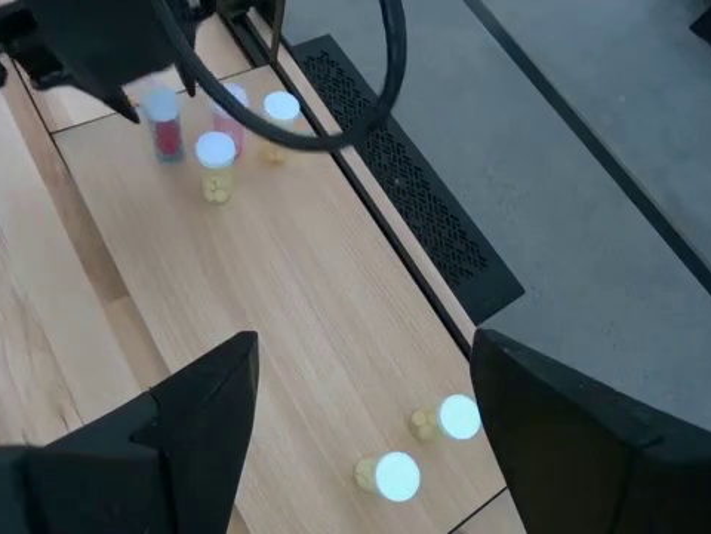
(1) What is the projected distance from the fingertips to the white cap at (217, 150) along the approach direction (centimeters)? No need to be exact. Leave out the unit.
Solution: 24
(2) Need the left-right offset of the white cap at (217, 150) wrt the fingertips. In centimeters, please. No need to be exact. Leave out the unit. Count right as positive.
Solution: -9
